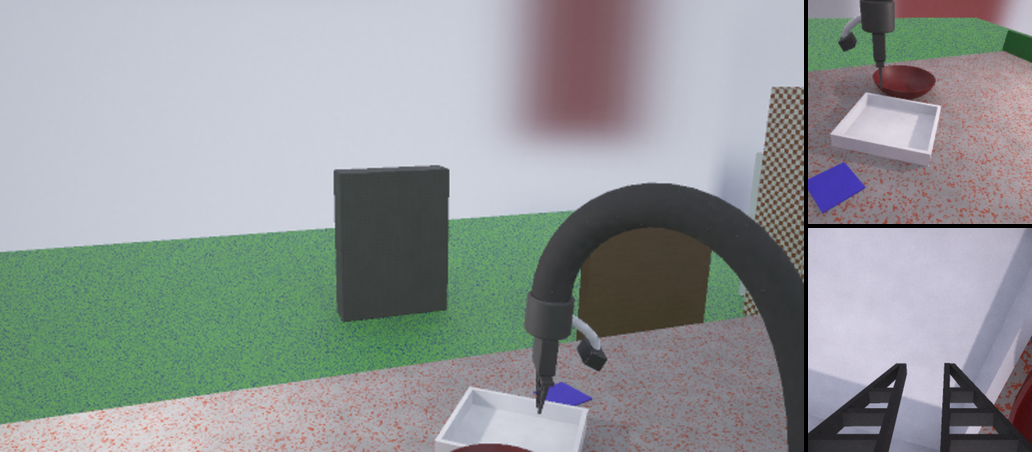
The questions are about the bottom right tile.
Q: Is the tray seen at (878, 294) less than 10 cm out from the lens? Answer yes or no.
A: No
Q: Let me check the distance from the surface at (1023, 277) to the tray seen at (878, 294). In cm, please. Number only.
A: 9.1
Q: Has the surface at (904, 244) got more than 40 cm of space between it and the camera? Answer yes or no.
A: No
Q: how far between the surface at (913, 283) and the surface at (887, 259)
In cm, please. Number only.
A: 2.1
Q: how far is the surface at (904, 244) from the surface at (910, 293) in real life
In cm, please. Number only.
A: 3.1
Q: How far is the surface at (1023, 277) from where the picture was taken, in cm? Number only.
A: 17.0
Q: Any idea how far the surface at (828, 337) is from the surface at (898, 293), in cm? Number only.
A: 6.1
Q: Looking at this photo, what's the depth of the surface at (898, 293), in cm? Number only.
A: 18.6
